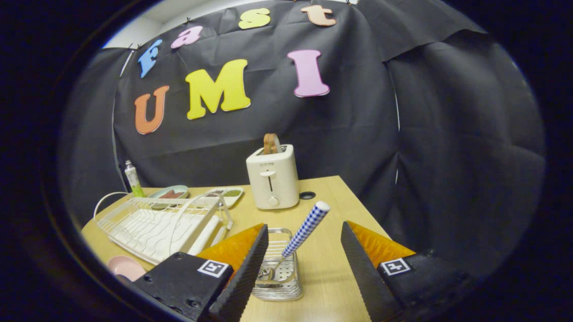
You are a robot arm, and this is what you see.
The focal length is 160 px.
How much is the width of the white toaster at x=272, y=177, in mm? About 123 mm.
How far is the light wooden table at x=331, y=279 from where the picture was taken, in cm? About 16.8 cm.
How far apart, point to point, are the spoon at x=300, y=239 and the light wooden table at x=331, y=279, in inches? About 4.7 in.
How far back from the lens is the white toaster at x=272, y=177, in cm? About 39.0 cm.
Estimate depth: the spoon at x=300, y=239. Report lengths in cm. About 13.5 cm.
